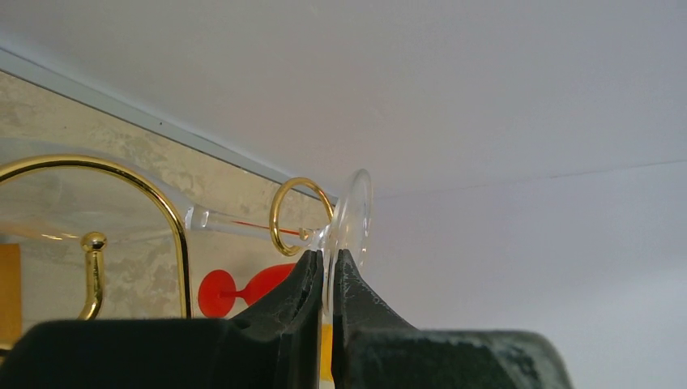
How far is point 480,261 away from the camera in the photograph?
84.2 centimetres

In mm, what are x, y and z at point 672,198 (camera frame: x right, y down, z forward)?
(664, 0, 707)

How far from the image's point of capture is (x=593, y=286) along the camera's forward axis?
0.73 m

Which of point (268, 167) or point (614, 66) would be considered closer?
point (614, 66)

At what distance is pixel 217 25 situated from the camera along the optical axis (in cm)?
31.4

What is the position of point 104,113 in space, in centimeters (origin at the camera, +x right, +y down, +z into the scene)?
(-29.3, -10.1, 41.4)

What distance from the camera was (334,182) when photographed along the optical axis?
815 mm

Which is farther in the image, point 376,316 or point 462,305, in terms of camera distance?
point 462,305

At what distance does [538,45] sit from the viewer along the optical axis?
1.110 feet

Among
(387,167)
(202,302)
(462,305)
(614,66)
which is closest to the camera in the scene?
(614,66)

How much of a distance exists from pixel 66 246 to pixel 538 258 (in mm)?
852

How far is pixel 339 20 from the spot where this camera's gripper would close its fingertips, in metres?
0.24

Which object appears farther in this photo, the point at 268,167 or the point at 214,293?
the point at 268,167

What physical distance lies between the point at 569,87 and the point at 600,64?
48 mm

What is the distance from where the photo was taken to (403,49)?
0.35 m

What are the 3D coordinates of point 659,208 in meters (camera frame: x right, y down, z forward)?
(0.645, 0.022, 0.713)

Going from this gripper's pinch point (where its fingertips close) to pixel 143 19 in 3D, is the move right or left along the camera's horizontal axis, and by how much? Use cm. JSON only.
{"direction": "left", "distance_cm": 17.5}

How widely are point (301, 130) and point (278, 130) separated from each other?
36 mm

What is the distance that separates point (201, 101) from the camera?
0.45 metres

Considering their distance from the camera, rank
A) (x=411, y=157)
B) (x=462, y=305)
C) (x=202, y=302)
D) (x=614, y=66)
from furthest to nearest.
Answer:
1. (x=462, y=305)
2. (x=411, y=157)
3. (x=202, y=302)
4. (x=614, y=66)

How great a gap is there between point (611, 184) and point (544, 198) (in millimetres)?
133

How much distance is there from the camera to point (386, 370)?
0.03 metres

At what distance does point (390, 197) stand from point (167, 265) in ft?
2.07

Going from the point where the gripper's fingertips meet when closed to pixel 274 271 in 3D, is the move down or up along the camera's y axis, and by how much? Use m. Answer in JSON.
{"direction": "down", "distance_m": 0.075}

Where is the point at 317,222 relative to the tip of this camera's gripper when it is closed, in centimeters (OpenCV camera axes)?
(-6.5, 3.4, 68.5)

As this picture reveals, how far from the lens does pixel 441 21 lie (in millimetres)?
308

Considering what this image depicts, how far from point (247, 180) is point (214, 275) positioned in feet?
0.59
